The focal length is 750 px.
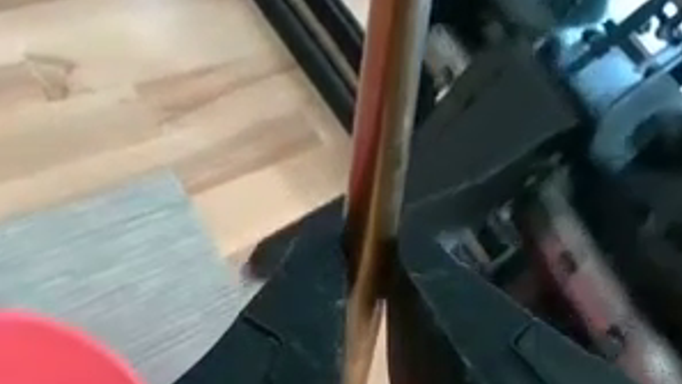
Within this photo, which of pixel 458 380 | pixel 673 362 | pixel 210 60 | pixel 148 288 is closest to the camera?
pixel 458 380

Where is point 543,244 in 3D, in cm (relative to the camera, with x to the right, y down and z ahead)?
(4.8, 1.2, 18.2)

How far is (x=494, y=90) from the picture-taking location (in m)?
0.175

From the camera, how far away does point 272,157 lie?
0.544 metres

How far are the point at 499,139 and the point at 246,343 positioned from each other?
0.112 m

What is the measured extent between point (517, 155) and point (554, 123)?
12 mm

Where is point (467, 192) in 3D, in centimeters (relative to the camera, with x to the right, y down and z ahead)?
(2.8, 0.0, 16.9)

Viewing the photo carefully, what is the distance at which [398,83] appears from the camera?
88 mm

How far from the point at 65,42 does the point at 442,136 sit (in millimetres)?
396

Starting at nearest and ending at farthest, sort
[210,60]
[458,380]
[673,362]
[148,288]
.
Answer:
[458,380] → [673,362] → [148,288] → [210,60]

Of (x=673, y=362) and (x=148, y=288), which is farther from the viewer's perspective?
(x=148, y=288)

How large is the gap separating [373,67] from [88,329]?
0.352 m

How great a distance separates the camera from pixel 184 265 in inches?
17.83

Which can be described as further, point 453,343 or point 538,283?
point 538,283

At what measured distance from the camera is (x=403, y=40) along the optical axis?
8.5cm

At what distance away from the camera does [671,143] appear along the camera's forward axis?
17.5cm

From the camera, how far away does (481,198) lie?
0.577 ft

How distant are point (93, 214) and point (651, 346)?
343 mm

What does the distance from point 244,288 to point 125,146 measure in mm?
120

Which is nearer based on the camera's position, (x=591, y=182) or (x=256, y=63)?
(x=591, y=182)

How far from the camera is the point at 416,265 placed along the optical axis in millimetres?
91

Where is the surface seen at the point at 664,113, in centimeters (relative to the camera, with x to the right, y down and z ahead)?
(7.7, -1.9, 17.9)

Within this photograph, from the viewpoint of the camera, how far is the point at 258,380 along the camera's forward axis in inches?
2.54
